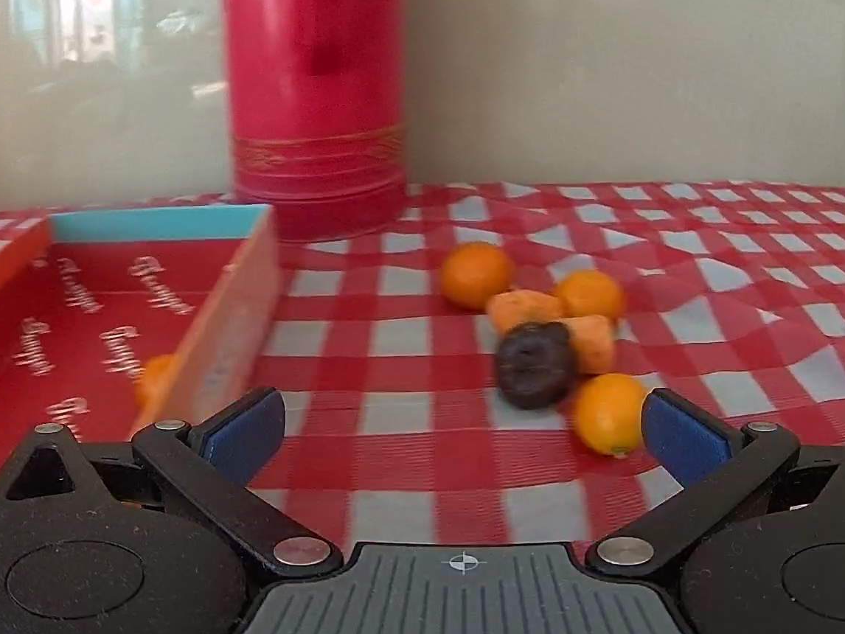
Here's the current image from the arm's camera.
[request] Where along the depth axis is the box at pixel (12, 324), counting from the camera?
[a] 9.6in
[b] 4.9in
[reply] [a]
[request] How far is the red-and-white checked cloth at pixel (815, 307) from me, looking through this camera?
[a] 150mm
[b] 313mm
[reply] [b]
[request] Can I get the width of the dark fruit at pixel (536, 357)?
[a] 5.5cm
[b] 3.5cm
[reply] [b]
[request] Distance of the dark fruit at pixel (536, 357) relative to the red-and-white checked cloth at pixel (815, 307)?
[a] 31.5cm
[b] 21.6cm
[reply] [b]
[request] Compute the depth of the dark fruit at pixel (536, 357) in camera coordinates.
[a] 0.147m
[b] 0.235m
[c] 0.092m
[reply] [b]
